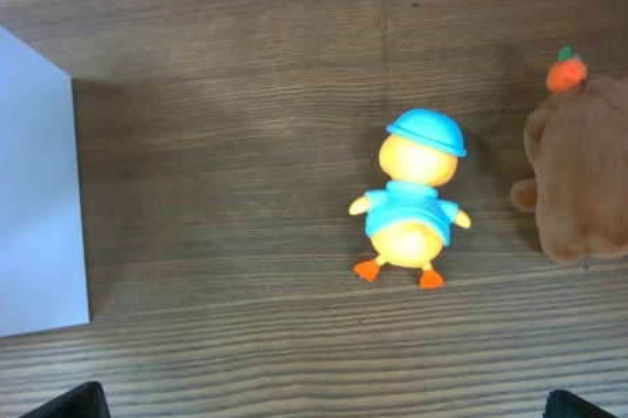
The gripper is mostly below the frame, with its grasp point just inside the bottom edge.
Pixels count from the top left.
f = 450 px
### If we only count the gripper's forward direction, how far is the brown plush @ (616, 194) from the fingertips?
about 161 millimeters

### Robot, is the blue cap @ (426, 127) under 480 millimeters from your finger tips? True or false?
true

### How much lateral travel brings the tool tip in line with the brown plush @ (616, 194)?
right 154 millimeters

